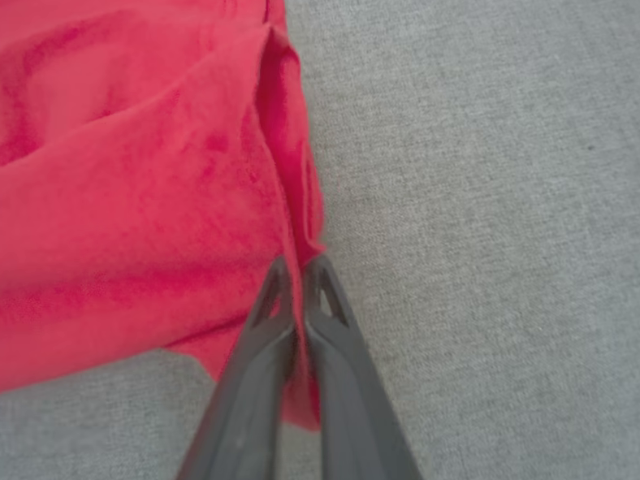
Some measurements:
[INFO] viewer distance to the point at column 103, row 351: 126 mm
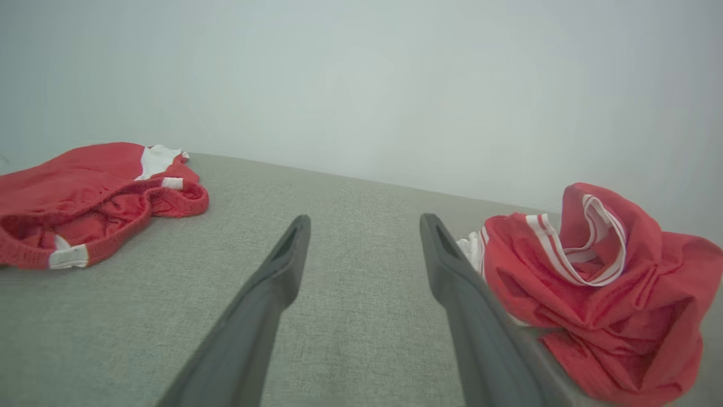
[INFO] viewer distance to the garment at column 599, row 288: 217 mm
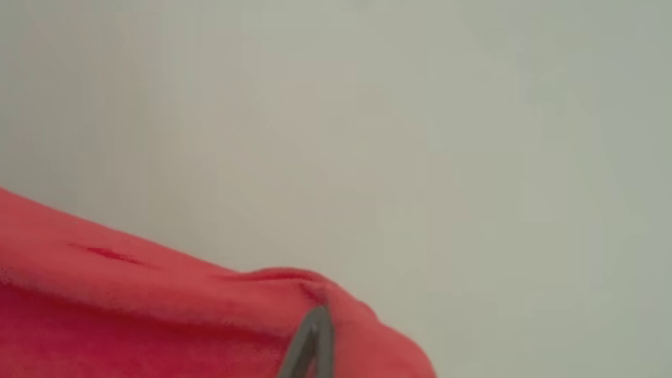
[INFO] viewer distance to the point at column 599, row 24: 358 mm
